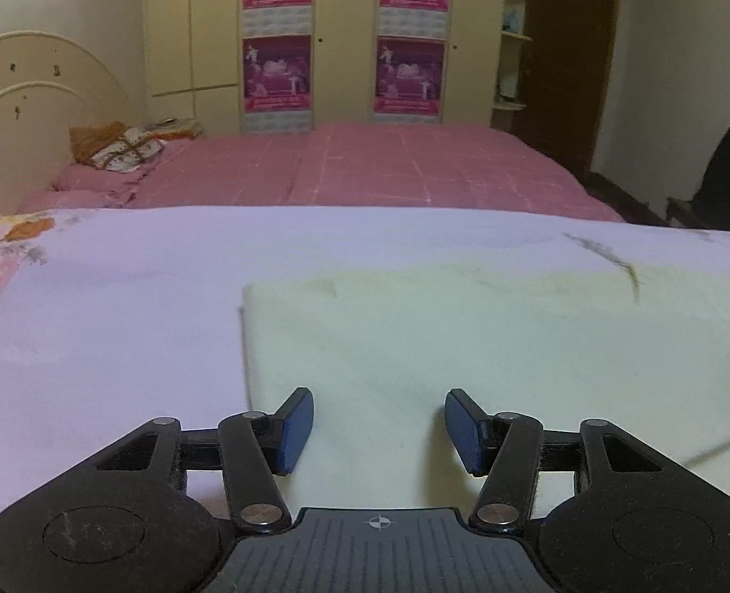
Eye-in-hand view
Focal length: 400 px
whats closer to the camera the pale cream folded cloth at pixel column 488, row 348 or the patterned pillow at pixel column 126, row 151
pale cream folded cloth
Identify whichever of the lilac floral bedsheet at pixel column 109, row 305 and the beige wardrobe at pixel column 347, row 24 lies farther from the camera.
beige wardrobe
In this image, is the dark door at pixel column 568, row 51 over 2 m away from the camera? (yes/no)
yes
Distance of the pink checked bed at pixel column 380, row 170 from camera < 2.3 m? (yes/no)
yes
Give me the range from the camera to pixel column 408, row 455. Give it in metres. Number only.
0.14
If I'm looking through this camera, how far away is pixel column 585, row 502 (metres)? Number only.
0.06
